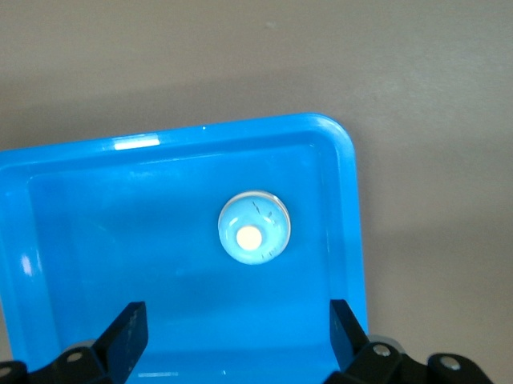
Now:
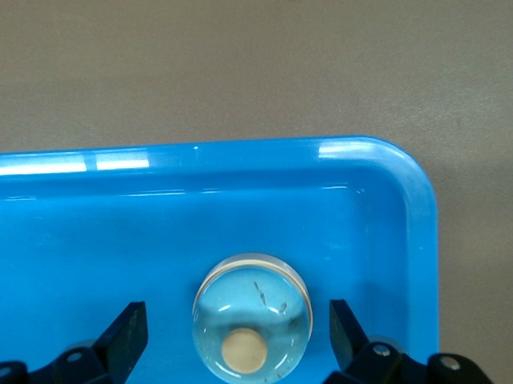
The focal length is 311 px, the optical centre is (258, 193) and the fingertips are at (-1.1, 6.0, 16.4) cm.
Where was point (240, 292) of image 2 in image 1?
[245, 207]
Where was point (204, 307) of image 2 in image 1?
[226, 217]
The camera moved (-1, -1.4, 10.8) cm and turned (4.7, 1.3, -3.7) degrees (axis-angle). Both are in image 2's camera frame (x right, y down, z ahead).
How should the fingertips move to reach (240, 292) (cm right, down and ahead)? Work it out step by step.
In image 1: (245, 207)
Lens distortion: small
Corrected for the turn = (245, 207) rotated by (-4.7, -1.3, 3.7) degrees = (236, 232)
Parallax in y = 232 - 292 = -60 px
Pixels from centre = 232 - 193 = 39 px
Depth = (focal length * move down - pixels from centre * move ahead) / parallax = (311 * (-1.4) - 39 * 10.8) / (-60) = (-435.4 - 421.2) / (-60) = -856.6 / (-60) = 14.3 cm
Right of the camera = (x - centre x) * depth / focal length = (240 - 258) * 14.3 / 311 = -0.8 cm
Down from the camera = (y - centre y) * depth / focal length = (292 - 193) * 14.3 / 311 = 4.6 cm
From the fingertips = (right, down, depth) - fingertips = (-0.8, 4.6, 14.3) - (-1.1, 6.0, 16.4) = (0.3, -1.4, -2.1) cm
Between the fingers? maybe
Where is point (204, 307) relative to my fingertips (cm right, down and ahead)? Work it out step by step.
In image 1: (226, 217)
Lens distortion: small
Corrected for the turn = (226, 217) rotated by (-4.7, -1.3, 3.7) degrees = (216, 241)
Parallax in y = 241 - 307 = -66 px
Pixels from centre = 241 - 193 = 48 px
Depth = (focal length * move down - pixels from centre * move ahead) / parallax = (311 * (-1.4) - 48 * 10.8) / (-66) = (-435.4 - 518.4) / (-66) = -953.8 / (-66) = 14.5 cm
Right of the camera = (x - centre x) * depth / focal length = (204 - 258) * 14.5 / 311 = -2.5 cm
Down from the camera = (y - centre y) * depth / focal length = (307 - 193) * 14.5 / 311 = 5.3 cm
From the fingertips = (right, down, depth) - fingertips = (-2.5, 5.3, 14.5) - (-1.1, 6.0, 16.4) = (-1.4, -0.7, -1.9) cm
Between the fingers? yes
